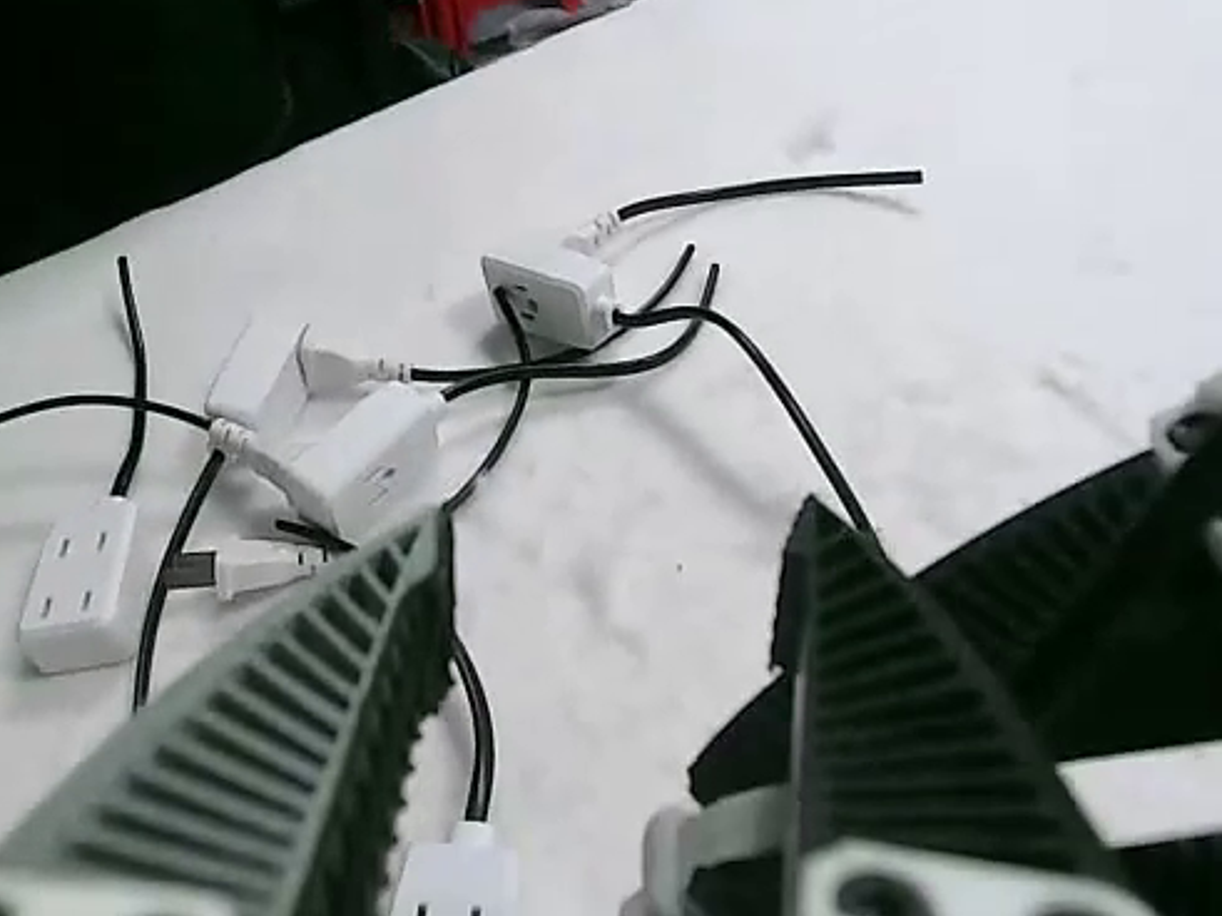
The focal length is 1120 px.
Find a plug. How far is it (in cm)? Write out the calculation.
Pixel: (464, 877)
Opposite edges: (404, 871), (518, 871)
Span in pixels = 518 − 404 = 114 px
Physical span ≈ 2.7 cm
Depth = focal length × physical span ÷ span in pixels = 1120 × 2.7 ÷ 114 = 26.5 cm
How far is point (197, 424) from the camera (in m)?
0.389
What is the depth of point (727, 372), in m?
0.376
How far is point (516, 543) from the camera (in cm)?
33.8
